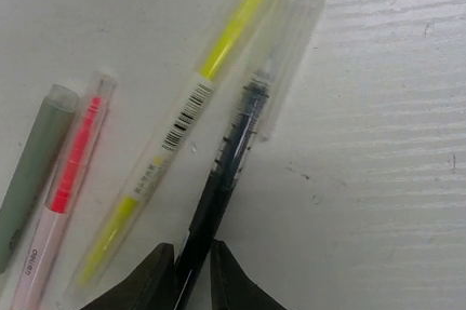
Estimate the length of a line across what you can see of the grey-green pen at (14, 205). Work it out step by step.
True span ≈ 1.2 cm
Edges: (3, 201), (31, 213)
Apparent span = √((31 − 3)² + (213 − 201)²) = 30 px
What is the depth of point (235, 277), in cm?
10.7
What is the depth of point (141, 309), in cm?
8.7
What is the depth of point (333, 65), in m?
0.131
